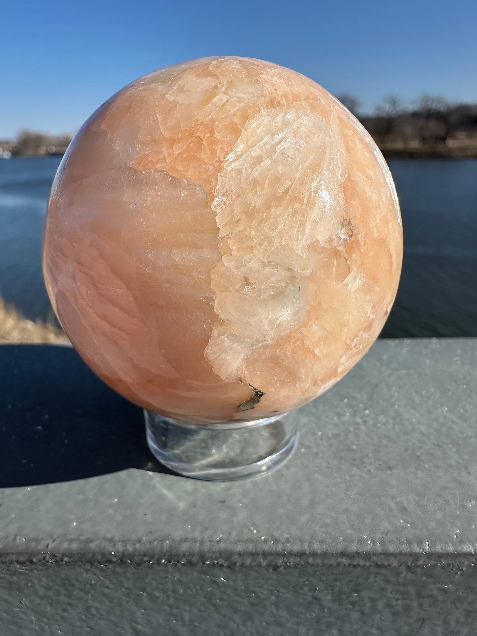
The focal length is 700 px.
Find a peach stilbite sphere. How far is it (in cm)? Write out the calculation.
Location: (221, 240)
Opposite edges: (183, 418), (262, 62)
Size in the image = √((262 - 183)² + (418 - 62)²) = 365 px
Physical size ≈ 6.9 cm
Distance = focal length × physical size / size in the image = 700 × 6.9 / 365 = 13.2 cm
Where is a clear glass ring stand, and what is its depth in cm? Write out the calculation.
Location: (222, 446)
Opposite edges: (148, 444), (293, 446)
Size in the image = √((293 - 148)² + (446 - 444)²) = 145 px
Physical size ≈ 3.4 cm
Distance = focal length × physical size / size in the image = 700 × 3.4 / 145 = 16.4 cm
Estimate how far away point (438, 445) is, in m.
0.17
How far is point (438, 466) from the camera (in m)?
0.16
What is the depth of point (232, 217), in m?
0.12
